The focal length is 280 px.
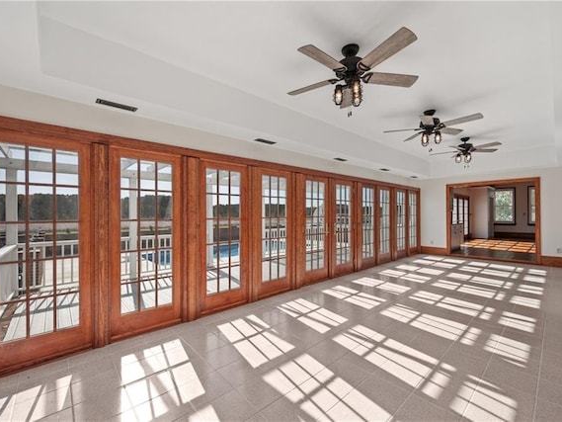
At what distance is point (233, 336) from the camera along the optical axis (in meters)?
3.16

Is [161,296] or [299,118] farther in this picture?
[299,118]

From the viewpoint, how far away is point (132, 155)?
3.18 m

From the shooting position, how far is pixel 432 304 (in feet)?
13.6

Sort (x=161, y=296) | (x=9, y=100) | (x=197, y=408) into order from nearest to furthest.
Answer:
1. (x=197, y=408)
2. (x=9, y=100)
3. (x=161, y=296)

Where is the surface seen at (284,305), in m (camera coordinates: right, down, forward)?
(0.06, 1.43, 4.17)

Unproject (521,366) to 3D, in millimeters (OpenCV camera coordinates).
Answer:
(2174, 1406, 2532)

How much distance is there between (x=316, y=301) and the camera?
433 centimetres

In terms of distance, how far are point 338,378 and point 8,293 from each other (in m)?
3.05

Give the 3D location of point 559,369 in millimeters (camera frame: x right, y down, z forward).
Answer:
(2466, 1400, 2478)

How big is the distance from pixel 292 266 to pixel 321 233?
1015 mm

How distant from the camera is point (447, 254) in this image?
8.41 metres

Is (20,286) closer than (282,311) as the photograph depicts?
Yes

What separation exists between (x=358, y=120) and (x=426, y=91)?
4.07 feet

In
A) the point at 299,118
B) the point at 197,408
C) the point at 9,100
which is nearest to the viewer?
the point at 197,408

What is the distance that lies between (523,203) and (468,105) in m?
12.2

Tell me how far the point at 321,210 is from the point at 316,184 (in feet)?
1.75

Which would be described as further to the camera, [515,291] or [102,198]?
[515,291]

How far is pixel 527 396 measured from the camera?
2.12 metres

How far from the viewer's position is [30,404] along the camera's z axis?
2.07m

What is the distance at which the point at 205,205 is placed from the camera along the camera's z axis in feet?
12.4

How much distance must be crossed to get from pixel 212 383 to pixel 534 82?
4.69 meters

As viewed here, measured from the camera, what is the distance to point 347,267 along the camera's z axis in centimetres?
625
